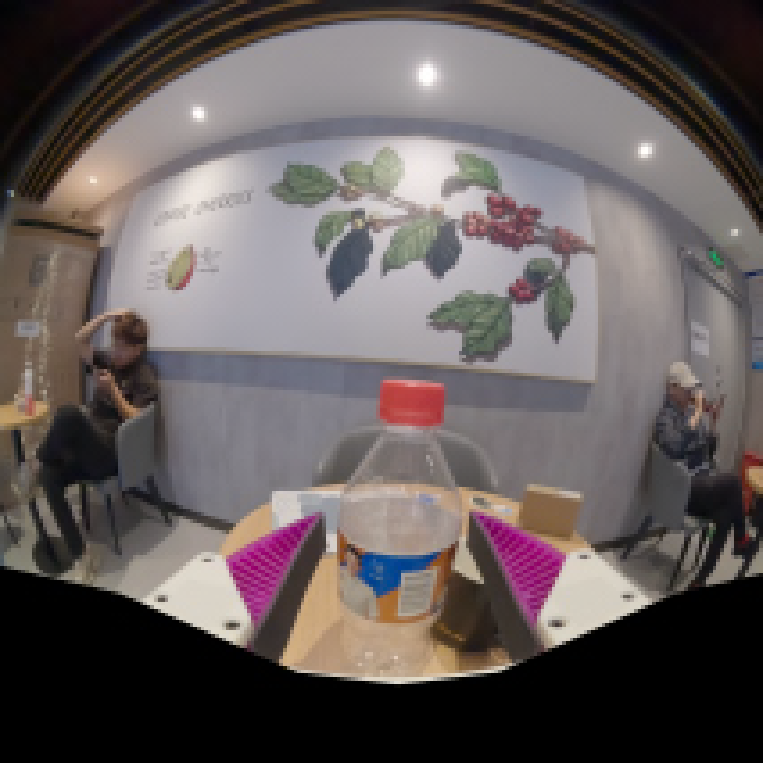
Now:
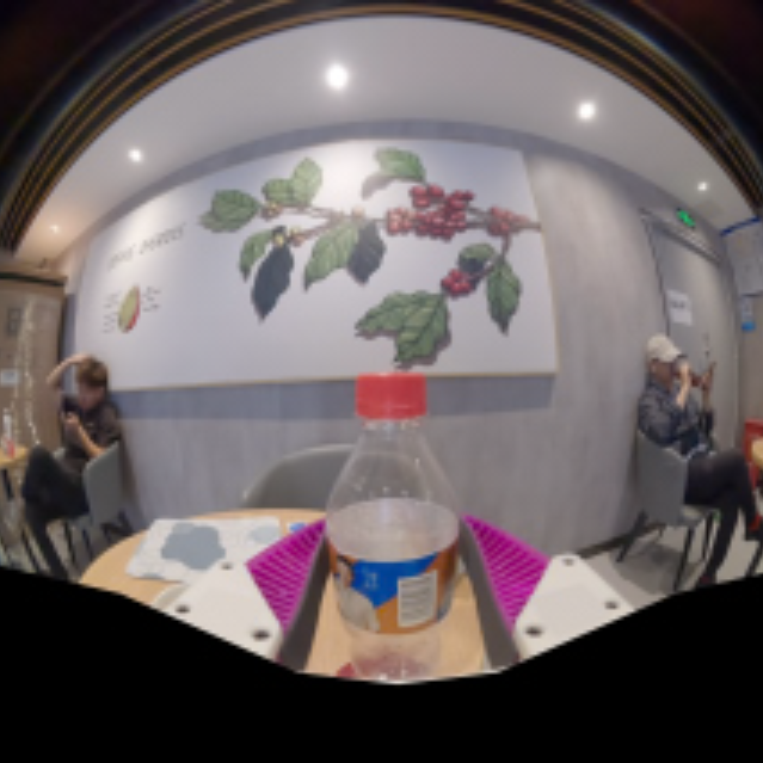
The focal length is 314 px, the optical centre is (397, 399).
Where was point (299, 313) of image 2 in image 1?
[374, 297]
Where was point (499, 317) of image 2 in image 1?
[554, 326]
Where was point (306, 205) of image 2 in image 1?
[387, 194]
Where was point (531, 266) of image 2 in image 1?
[584, 286]
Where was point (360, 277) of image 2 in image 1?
[436, 272]
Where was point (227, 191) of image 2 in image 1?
[302, 165]
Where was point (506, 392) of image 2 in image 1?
[551, 394]
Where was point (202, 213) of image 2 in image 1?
[273, 182]
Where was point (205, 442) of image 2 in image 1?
[258, 410]
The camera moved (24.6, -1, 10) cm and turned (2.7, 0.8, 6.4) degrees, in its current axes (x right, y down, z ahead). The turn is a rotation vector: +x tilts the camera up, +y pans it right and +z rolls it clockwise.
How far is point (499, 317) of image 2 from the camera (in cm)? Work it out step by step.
Match in image 1: (554, 326)
Lens distortion: too large to triangulate
Estimated depth ~ 124.0 cm
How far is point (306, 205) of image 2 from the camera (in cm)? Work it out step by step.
Match in image 1: (387, 194)
Lens distortion: too large to triangulate
Estimated depth ~ 119.2 cm
